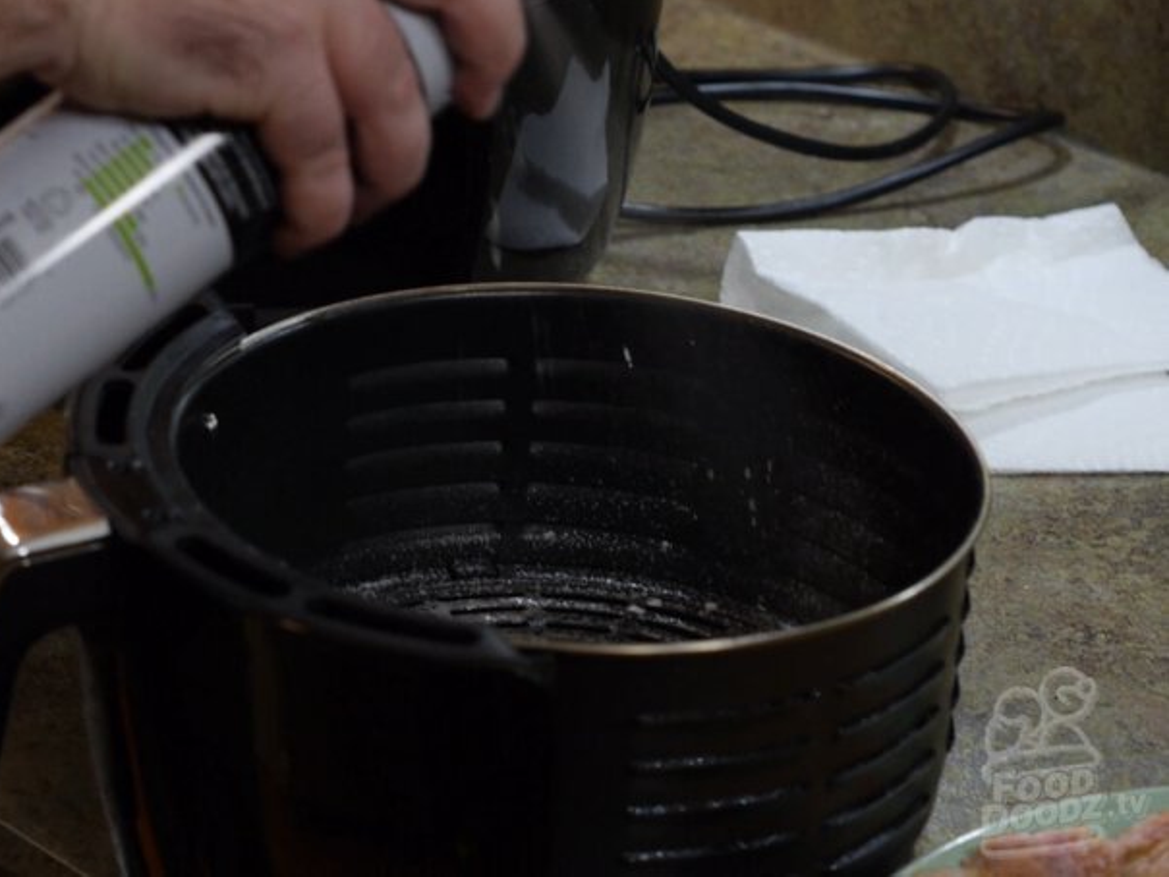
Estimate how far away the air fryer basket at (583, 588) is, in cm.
110.9
